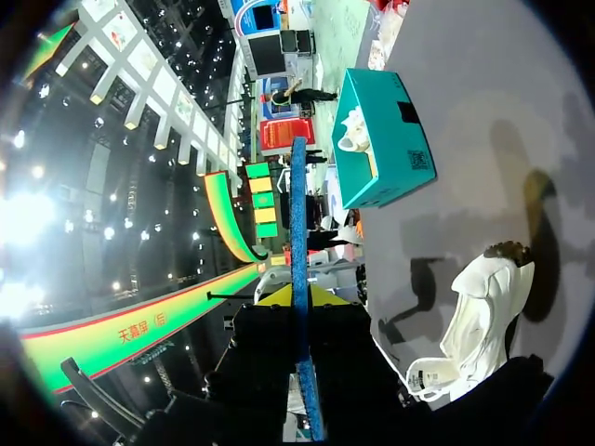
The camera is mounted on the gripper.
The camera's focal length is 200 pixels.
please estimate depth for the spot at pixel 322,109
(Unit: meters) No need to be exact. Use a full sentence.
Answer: From the viewpoint of this photo, the spot at pixel 322,109 is 5.33 m away.
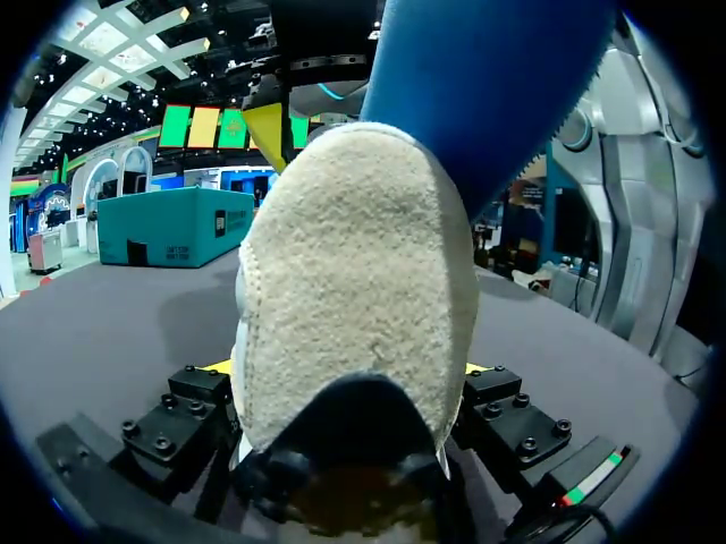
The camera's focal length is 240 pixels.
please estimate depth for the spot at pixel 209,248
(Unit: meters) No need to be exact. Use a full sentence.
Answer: From the viewpoint of this photo, the spot at pixel 209,248 is 0.39 m away.
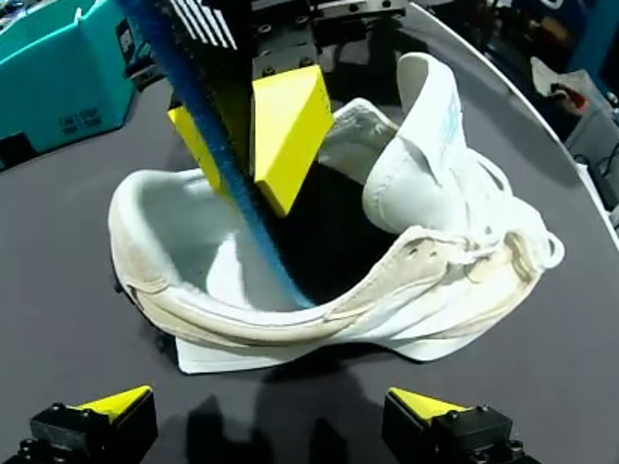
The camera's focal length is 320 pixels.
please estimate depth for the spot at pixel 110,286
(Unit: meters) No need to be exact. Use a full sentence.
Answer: From the viewpoint of this photo, the spot at pixel 110,286 is 0.20 m away.
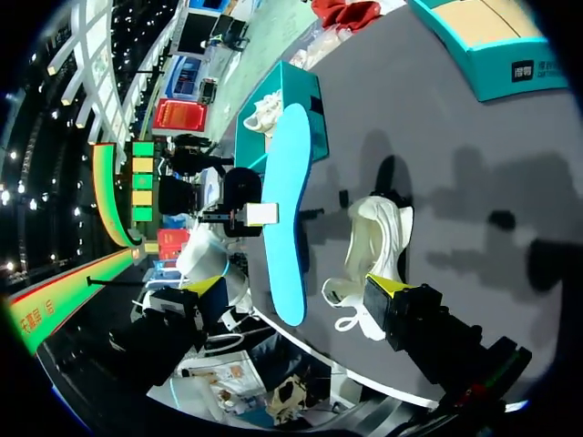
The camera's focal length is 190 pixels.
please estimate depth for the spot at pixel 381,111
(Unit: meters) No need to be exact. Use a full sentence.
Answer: From the viewpoint of this photo, the spot at pixel 381,111 is 0.36 m away.
